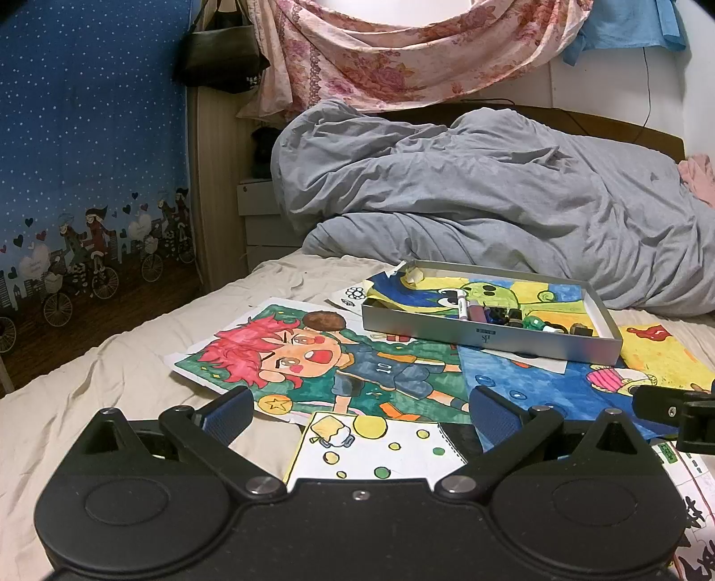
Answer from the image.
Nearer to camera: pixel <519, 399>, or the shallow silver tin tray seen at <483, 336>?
pixel <519, 399>
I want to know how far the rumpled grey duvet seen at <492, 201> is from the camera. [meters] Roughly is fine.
about 0.62 m
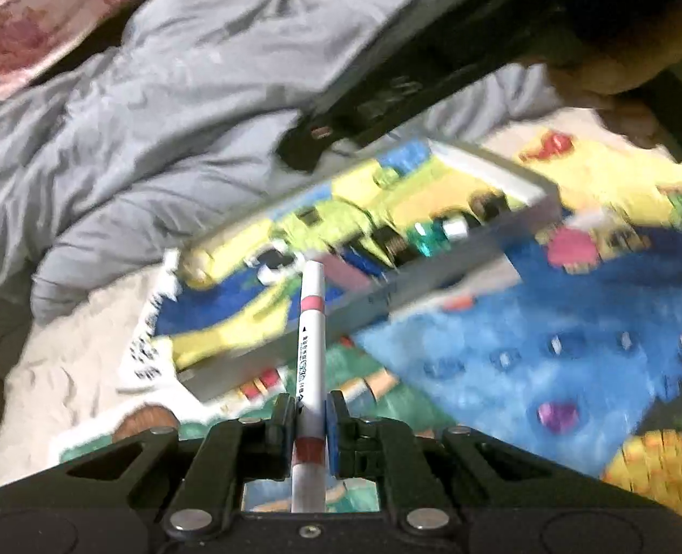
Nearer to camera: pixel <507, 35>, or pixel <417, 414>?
pixel <507, 35>
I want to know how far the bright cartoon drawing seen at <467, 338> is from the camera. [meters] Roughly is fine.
about 0.26 m
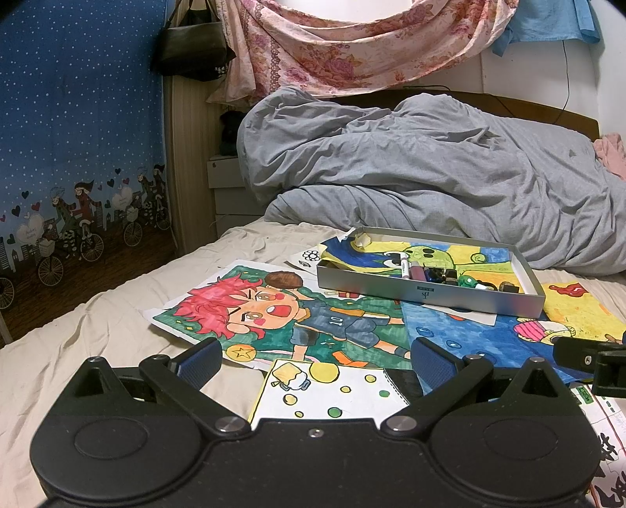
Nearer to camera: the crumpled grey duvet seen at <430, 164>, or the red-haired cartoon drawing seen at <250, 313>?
the red-haired cartoon drawing
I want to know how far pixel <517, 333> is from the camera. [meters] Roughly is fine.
about 0.30 m
